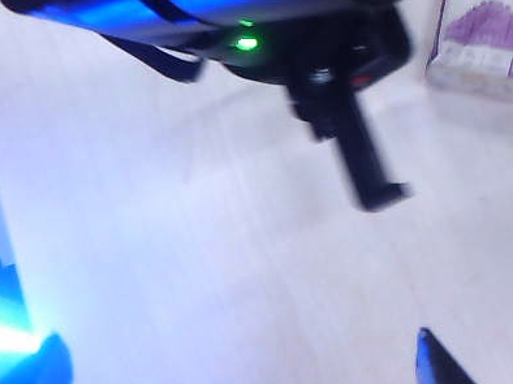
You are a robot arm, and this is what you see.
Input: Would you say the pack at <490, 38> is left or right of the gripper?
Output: right
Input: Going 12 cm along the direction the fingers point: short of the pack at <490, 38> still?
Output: yes
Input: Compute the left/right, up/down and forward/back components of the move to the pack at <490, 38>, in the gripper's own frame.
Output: right 10.1 cm, down 4.6 cm and forward 22.4 cm
